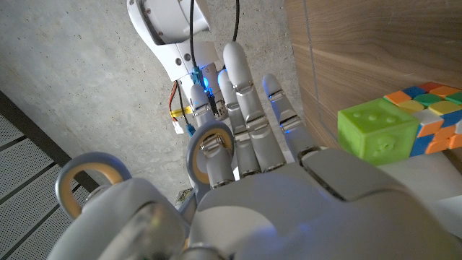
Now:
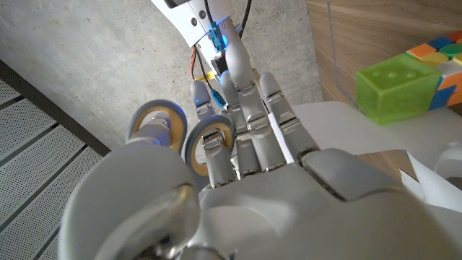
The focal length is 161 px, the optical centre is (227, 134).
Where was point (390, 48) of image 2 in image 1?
[368, 91]
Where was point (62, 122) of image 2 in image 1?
[30, 135]
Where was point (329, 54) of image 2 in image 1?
[312, 91]
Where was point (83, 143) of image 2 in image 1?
[51, 160]
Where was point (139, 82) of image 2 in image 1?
[125, 101]
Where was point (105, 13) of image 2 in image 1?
[97, 32]
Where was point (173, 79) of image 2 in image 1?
[160, 100]
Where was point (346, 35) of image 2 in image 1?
[327, 76]
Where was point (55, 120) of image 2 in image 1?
[22, 133]
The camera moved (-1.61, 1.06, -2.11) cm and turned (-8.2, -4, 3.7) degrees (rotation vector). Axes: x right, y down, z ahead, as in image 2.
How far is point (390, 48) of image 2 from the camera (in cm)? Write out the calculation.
Match in image 1: (368, 91)
Lens distortion: small, but non-square pixels can throw off triangulation
Depth by eye ≈ 30.6 cm
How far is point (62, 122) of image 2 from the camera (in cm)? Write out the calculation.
Match in image 1: (30, 135)
Lens distortion: small
Without the rotation = (30, 135) rotated by (8.2, 4, -3.7) degrees = (55, 124)
Disparity in x = 55 − 62 = -7 px, too small to triangulate
Depth by eye ≈ 107.9 cm
